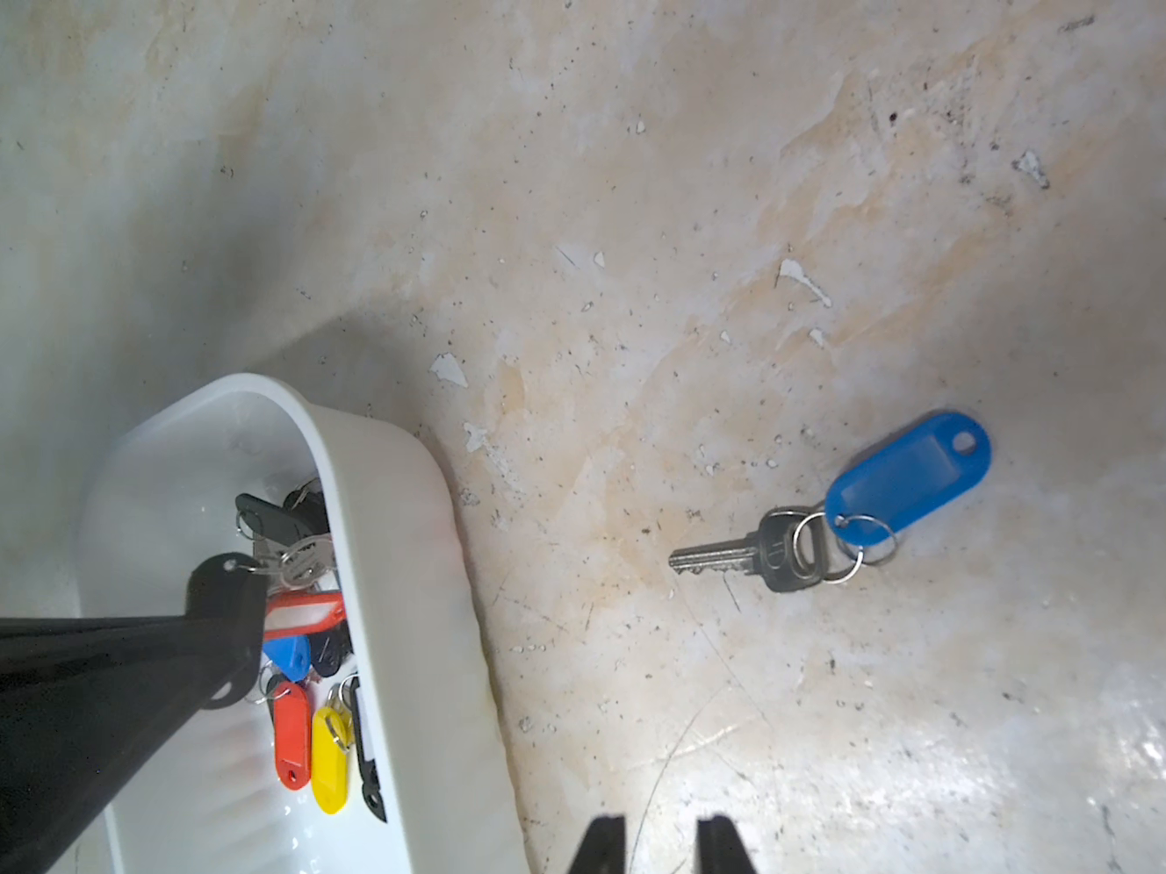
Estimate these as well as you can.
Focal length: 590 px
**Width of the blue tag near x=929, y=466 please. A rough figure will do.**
21 millimetres.

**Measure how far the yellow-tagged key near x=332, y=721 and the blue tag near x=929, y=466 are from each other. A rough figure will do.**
256 millimetres.

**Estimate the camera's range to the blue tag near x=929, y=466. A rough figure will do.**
167 millimetres.

